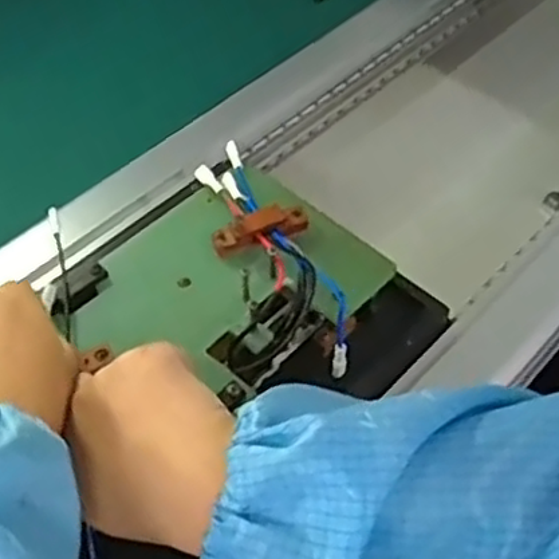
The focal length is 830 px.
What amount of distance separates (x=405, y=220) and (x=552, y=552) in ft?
1.67

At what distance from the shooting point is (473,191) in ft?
2.52

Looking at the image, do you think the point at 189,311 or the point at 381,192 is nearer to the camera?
the point at 189,311

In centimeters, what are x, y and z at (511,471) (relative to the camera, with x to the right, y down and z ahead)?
(9.2, 7.6, 33.5)

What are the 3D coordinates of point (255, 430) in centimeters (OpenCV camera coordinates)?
(-0.9, 5.9, 32.5)

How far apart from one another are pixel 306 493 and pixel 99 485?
0.10m

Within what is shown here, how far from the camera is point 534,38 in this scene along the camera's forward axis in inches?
37.16

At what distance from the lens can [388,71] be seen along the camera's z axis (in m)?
0.71

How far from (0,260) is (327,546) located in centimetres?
32.8

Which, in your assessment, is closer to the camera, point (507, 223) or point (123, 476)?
point (123, 476)

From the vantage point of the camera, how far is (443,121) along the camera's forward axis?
30.31 inches

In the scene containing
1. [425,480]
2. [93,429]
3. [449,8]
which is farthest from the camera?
[449,8]

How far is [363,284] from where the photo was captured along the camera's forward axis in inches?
20.09

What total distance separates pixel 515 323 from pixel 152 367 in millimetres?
683

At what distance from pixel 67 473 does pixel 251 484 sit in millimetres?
72

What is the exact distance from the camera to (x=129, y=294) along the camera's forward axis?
1.793ft

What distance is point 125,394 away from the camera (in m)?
0.36

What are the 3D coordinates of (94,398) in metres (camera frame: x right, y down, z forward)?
(-0.082, 0.053, 0.369)

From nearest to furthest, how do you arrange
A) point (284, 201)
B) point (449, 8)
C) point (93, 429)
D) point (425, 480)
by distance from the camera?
1. point (425, 480)
2. point (93, 429)
3. point (284, 201)
4. point (449, 8)

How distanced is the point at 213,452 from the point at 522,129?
524 mm

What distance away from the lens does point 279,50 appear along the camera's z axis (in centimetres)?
72.8

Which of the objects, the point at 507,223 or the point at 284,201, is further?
the point at 507,223

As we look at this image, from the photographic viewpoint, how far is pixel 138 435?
1.161ft
